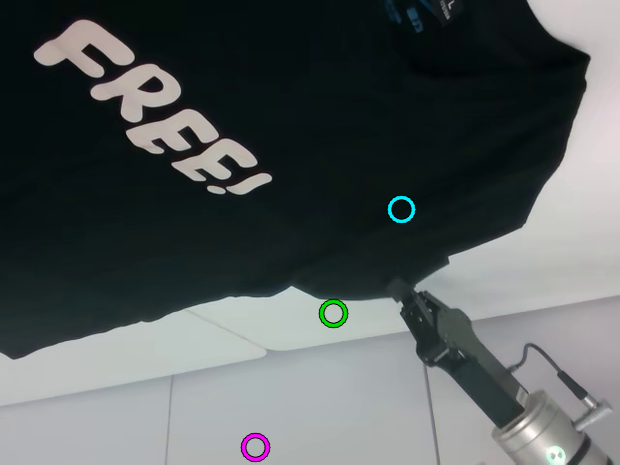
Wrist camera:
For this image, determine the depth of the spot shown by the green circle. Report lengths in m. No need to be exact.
Roughly 0.69 m
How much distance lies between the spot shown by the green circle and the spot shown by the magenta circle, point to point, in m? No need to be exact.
Roughly 0.24 m
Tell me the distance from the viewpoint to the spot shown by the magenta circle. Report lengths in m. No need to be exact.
Roughly 0.79 m
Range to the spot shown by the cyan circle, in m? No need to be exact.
Roughly 0.46 m
